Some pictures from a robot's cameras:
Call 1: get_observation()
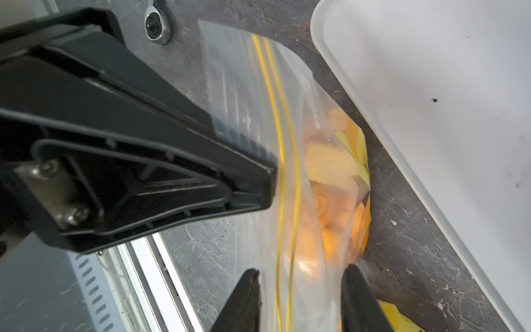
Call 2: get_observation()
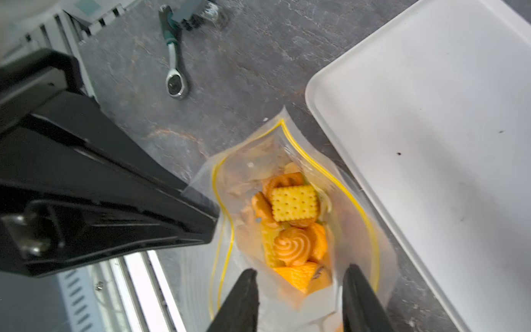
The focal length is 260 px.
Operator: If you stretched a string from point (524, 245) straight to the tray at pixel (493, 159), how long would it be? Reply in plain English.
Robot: It's about 3.4 inches.
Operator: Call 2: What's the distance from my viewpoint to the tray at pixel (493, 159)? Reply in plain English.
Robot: Estimated at 10.2 inches.
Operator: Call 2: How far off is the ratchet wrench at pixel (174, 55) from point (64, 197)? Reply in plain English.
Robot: About 13.1 inches.
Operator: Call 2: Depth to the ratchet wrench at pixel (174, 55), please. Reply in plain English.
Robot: Roughly 15.4 inches from the viewpoint.
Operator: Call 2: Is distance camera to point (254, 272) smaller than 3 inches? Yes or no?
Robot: no
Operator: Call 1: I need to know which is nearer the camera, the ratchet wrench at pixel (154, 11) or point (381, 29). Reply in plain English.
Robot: Point (381, 29) is nearer the lens.
